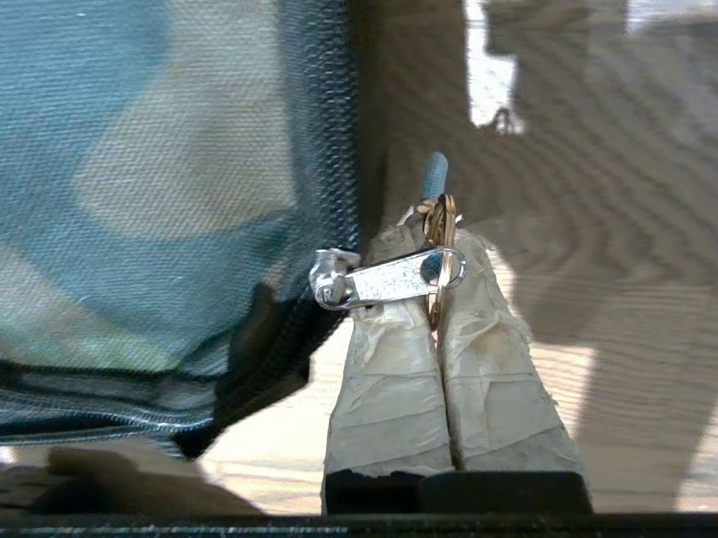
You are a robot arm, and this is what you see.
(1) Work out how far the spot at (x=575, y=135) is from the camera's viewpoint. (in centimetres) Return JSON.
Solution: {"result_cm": 25.7}
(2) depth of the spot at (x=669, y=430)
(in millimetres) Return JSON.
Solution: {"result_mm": 332}
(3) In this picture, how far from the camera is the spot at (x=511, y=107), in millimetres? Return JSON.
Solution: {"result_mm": 256}
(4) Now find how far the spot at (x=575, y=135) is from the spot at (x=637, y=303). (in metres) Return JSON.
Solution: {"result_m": 0.116}
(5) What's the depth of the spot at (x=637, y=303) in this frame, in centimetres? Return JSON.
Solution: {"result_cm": 29.3}
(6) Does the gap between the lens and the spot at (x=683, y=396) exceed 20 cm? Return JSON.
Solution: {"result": true}
